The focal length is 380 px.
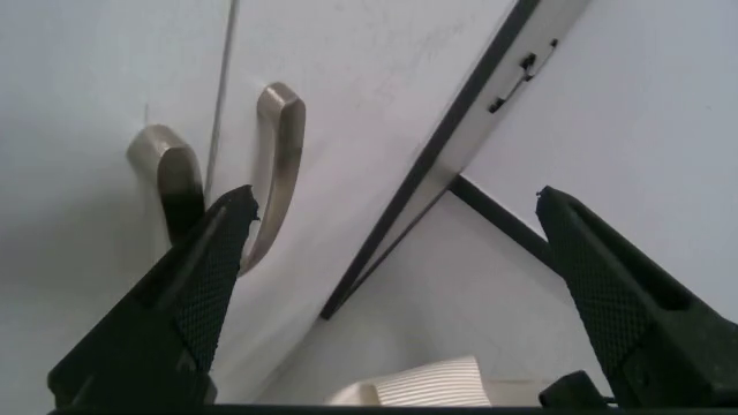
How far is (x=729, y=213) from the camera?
847mm
